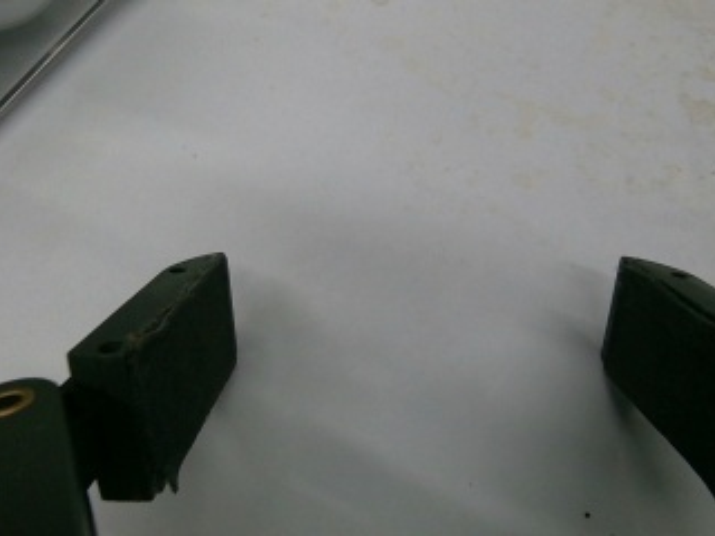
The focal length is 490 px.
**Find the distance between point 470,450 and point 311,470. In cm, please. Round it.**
4 cm.

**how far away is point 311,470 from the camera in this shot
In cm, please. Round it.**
13 cm.

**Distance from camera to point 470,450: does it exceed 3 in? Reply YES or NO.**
YES.

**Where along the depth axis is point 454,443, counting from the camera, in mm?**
128 mm.

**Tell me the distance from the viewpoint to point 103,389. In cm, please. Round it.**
7 cm.

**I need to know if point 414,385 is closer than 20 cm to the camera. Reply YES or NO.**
YES.

